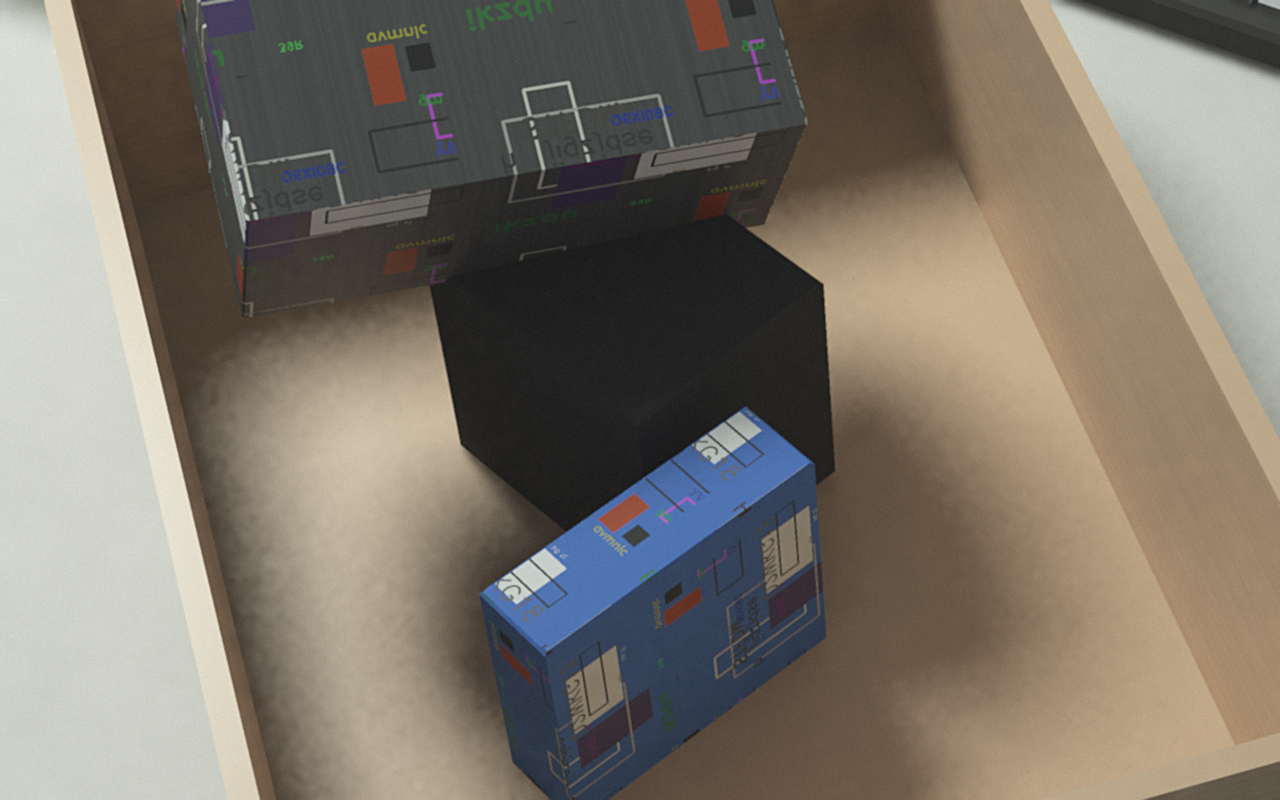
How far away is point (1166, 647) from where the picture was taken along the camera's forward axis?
2.963 feet

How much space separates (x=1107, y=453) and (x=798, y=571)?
0.11 m

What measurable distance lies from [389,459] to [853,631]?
148 mm

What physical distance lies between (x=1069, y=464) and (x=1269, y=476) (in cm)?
15.9

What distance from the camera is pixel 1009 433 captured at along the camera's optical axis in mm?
955

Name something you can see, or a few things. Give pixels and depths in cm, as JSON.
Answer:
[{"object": "box", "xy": [658, 611], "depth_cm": 84.7}]

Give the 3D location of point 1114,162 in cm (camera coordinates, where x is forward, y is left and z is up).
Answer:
(85.9, -12.2, 6.1)

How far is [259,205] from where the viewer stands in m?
0.83

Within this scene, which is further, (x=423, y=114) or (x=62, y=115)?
(x=62, y=115)

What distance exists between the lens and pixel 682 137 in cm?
85.6

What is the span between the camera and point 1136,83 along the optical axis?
41.17 inches

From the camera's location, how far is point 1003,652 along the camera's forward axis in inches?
35.69

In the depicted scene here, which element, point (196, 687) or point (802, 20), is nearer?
point (196, 687)

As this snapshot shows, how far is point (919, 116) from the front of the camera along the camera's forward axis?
40.95 inches

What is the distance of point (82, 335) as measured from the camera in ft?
3.33

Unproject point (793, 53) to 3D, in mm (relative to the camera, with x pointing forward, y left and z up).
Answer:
(1063, -49, 110)

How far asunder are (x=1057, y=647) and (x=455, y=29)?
23.2cm
